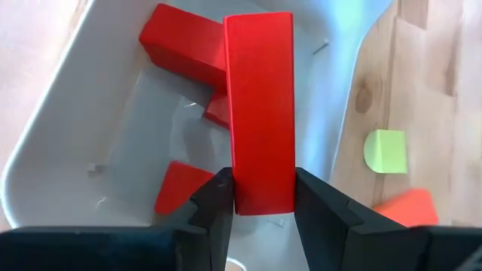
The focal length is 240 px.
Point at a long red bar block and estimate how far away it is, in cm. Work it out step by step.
Pixel: (258, 33)
Edges: (231, 115), (293, 112)
Span in the image = sqrt((293 - 231)**2 + (115 - 112)**2) = 62 px
Actual span ~ 2.3 cm
Depth = focal length * actual span / span in the image = 240 * 2.3 / 62 = 8.9 cm
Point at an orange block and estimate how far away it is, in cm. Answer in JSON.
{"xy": [409, 209], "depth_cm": 20.3}
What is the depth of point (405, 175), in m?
0.23
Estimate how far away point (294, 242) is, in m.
0.19
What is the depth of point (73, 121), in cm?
10.9
